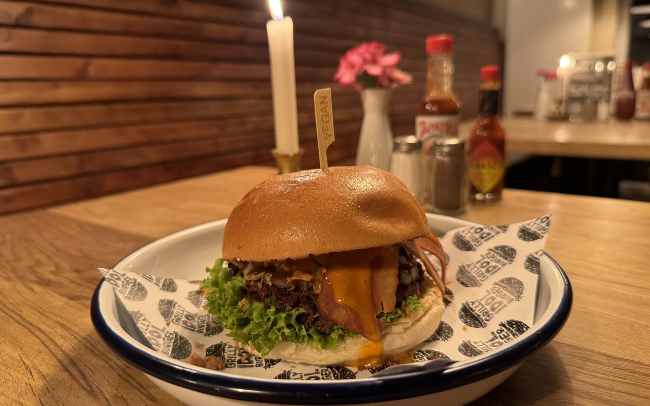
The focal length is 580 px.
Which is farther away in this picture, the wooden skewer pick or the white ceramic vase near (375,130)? It would be the white ceramic vase.
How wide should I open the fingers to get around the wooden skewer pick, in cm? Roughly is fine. Close to 1 cm.
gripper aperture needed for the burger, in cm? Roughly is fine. Around 12 cm, I'd say.
